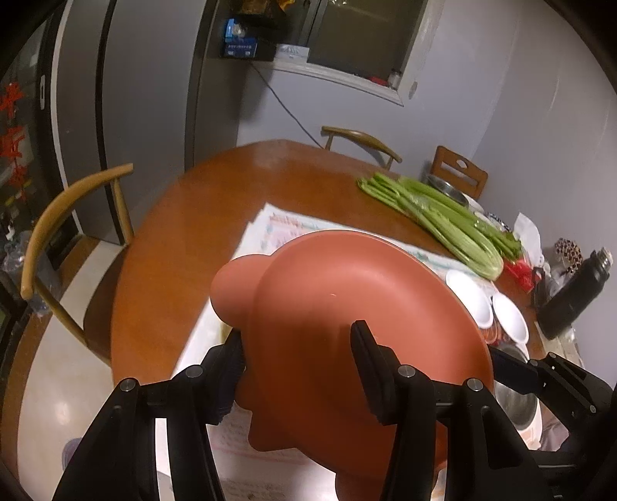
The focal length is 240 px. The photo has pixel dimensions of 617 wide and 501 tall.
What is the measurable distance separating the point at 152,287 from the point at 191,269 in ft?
0.180

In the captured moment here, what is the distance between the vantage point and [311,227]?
15.21 inches

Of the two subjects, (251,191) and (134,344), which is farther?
(251,191)

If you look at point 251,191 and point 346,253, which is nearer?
point 346,253

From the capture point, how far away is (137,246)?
0.877 ft

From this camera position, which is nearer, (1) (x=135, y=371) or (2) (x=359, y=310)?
(2) (x=359, y=310)

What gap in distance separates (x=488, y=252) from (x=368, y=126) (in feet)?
3.670

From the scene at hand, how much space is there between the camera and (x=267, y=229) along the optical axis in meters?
0.354

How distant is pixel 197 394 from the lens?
0.065m

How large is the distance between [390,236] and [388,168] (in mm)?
988

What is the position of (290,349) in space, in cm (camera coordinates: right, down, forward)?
(-0.7, 4.2, 11.0)

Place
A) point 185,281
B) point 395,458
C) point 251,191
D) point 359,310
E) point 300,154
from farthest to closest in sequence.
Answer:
point 300,154
point 251,191
point 185,281
point 359,310
point 395,458

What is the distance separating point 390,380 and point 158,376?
20.5cm

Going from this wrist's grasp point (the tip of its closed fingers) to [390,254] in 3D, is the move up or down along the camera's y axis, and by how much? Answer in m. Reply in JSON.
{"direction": "up", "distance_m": 0.041}

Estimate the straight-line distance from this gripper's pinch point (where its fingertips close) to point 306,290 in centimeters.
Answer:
2.1

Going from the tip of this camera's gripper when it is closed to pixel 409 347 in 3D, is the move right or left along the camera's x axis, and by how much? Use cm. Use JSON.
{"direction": "right", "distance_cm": 6.9}

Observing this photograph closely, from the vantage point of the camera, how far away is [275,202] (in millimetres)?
413

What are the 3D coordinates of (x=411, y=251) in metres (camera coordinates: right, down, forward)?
(0.201, -0.023, 0.414)

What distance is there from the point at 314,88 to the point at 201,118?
0.702 m

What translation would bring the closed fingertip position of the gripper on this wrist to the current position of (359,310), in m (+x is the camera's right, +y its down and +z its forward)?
(0.035, -0.005, 0.014)

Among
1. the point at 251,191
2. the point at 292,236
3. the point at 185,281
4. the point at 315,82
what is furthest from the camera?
the point at 315,82

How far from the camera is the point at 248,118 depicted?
1.197 m

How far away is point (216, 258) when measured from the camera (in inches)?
11.48

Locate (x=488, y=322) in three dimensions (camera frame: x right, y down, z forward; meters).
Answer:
(0.266, 0.085, 0.260)

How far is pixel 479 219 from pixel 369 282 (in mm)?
536

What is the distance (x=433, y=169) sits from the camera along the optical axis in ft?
3.671

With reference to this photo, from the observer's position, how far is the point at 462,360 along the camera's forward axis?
11.8 centimetres
